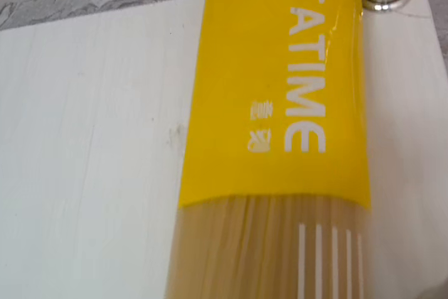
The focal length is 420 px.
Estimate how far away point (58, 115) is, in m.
0.236
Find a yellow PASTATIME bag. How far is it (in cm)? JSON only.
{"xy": [277, 135], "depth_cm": 16.9}
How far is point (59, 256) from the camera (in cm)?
19.9
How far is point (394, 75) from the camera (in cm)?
20.5
